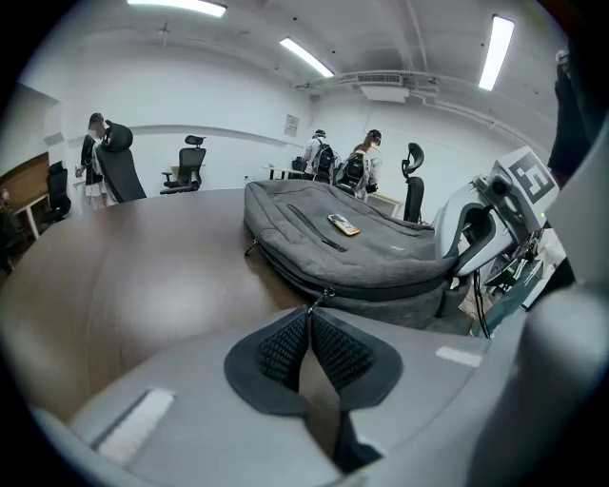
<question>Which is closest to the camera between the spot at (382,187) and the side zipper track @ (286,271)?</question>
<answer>The side zipper track @ (286,271) is nearer.</answer>
